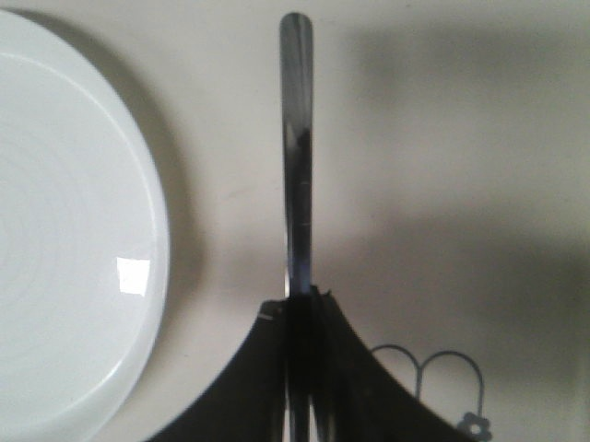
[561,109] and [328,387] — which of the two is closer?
[328,387]

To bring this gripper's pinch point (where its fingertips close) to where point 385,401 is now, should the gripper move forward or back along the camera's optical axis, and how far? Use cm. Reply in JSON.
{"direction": "back", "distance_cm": 4.7}

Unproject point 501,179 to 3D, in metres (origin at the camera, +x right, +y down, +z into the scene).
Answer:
(0.075, -0.011, 0.164)

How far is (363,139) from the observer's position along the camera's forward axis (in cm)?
17.0

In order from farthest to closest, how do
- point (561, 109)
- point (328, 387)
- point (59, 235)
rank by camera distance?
point (59, 235), point (561, 109), point (328, 387)

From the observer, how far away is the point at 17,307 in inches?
7.41

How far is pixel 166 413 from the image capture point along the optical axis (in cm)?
18.3

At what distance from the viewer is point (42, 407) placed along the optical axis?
18.8 centimetres

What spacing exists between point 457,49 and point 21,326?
7.96 inches

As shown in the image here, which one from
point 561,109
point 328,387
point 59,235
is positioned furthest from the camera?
point 59,235

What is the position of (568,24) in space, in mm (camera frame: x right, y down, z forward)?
(96, -65, 159)

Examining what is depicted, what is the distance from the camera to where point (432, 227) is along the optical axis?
0.167 meters

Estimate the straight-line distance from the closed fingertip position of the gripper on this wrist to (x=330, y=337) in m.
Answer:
0.027

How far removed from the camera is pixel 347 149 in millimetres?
171

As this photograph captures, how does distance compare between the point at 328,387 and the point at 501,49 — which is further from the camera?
the point at 501,49

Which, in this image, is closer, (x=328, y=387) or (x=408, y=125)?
(x=328, y=387)

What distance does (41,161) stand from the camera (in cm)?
18.4

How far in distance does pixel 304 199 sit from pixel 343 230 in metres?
0.066

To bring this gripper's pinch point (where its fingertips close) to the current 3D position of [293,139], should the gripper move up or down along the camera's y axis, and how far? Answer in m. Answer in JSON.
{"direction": "up", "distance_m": 0.048}

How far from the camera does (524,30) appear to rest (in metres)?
0.162

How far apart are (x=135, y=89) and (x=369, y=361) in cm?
14.4

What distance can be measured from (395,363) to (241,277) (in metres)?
0.066

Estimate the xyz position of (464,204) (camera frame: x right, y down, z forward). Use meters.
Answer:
(0.063, -0.002, 0.166)

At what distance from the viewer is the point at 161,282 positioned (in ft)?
0.563

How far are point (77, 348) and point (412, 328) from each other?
0.132 m

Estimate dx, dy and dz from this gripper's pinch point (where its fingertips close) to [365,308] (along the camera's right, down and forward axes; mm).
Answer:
(25, 5, 55)

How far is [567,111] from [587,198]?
0.031m
